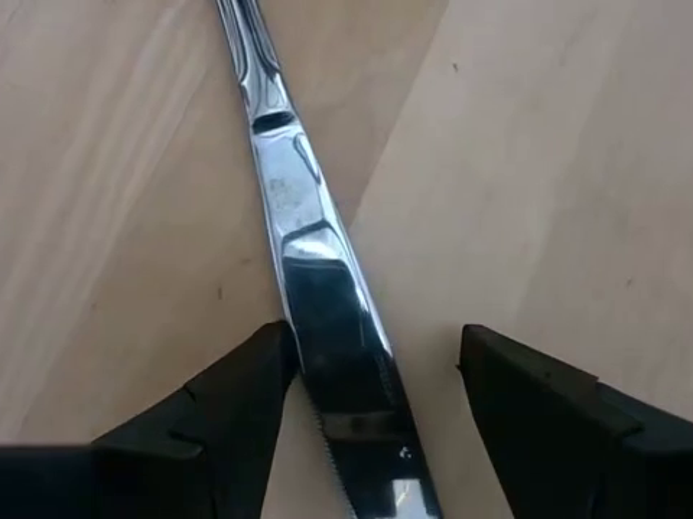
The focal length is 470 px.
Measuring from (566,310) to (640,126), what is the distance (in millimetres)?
50

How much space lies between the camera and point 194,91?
10.2 cm

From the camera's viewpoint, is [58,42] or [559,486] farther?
[58,42]

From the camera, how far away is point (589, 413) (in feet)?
0.216

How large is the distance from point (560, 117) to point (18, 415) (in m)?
0.139

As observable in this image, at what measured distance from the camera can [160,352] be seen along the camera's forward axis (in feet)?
0.317

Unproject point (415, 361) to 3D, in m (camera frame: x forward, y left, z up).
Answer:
(0.105, -0.015, -0.023)

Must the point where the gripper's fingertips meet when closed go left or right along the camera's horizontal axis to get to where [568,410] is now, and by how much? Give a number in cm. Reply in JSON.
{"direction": "right", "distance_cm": 2.6}

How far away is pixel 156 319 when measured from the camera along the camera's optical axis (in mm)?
97

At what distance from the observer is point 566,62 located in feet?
0.378

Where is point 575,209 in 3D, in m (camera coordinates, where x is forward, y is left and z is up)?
(0.114, -0.055, 0.012)

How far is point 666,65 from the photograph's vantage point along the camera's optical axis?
0.119m

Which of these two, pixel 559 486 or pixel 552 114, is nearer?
pixel 559 486

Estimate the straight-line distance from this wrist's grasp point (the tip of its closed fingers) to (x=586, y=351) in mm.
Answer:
51

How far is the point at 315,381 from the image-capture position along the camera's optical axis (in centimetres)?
10.1

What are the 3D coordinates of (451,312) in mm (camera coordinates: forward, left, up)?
(107, -24, -12)

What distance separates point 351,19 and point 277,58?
0.067 ft

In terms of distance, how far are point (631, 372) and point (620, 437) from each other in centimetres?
6.1

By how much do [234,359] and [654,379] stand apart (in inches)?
3.85

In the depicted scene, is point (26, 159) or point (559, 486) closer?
point (559, 486)

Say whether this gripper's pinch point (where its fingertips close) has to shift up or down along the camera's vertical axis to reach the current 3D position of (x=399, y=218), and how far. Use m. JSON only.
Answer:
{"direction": "up", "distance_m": 0.028}

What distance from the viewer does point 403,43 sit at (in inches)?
4.40

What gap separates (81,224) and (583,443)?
100 millimetres

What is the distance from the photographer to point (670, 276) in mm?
115

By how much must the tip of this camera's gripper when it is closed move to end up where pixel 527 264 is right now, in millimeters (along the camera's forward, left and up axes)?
(1, -37, 18)
